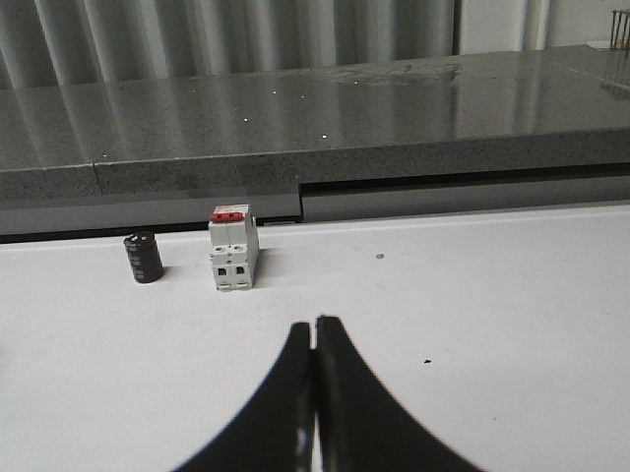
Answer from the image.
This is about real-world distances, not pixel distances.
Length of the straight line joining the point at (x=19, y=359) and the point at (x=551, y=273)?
~0.478 m
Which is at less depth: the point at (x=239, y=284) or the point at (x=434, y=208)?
the point at (x=239, y=284)
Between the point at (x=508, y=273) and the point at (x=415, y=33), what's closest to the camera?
the point at (x=508, y=273)
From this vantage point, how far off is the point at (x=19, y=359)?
~0.409 m
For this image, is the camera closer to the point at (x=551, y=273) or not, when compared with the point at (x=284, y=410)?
no
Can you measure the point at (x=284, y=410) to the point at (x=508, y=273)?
~0.435 m
